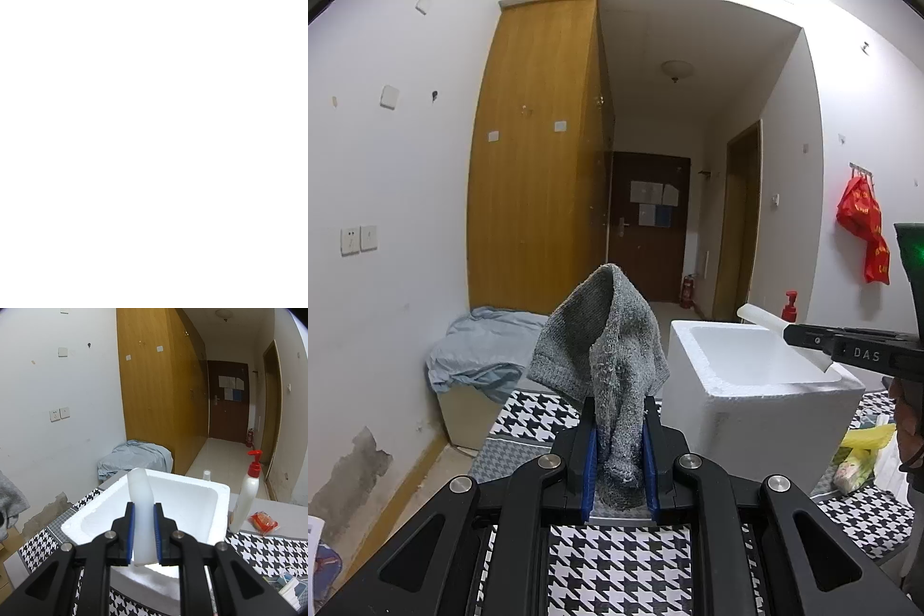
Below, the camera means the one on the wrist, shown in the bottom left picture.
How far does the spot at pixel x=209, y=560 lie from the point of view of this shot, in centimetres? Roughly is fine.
6 cm
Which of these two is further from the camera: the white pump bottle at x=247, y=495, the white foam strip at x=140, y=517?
The white pump bottle
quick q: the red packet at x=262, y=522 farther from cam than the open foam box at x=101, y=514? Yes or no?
Yes
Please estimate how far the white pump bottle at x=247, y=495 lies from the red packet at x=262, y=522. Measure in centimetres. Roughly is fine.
13 cm
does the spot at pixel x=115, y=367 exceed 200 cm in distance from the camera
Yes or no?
No
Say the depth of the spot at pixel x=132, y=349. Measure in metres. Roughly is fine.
1.15 m
